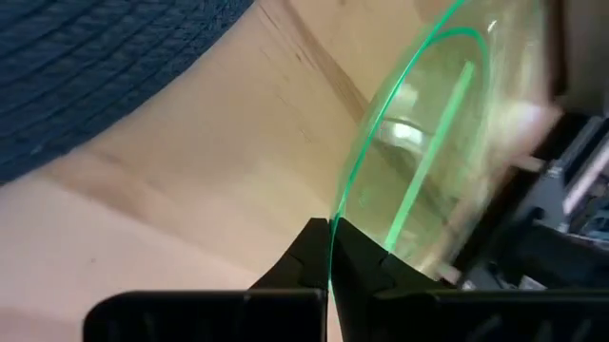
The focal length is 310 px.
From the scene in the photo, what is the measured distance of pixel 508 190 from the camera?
0.825 ft

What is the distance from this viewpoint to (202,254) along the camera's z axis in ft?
0.406

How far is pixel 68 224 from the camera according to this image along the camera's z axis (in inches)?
3.72

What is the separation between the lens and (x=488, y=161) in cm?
22.7

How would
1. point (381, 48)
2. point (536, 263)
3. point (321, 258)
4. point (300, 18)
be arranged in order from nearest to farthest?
1. point (321, 258)
2. point (300, 18)
3. point (381, 48)
4. point (536, 263)

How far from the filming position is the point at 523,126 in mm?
239

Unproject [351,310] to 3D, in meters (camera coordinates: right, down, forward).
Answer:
(0.013, 0.036, 0.079)

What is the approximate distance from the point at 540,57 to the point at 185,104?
0.790ft

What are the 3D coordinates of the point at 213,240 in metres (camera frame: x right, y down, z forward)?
(-0.036, 0.027, 0.124)

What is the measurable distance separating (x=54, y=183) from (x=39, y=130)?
1.7 centimetres

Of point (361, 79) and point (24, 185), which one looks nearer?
point (24, 185)

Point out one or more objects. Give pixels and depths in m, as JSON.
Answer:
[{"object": "translucent green plate", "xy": [447, 142], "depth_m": 0.189}]

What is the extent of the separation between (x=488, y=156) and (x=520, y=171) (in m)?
0.053

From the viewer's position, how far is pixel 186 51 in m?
0.092

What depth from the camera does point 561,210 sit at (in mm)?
264

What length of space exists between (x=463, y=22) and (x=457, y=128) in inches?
2.40

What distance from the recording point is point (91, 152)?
90 millimetres

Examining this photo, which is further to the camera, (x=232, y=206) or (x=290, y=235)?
(x=290, y=235)
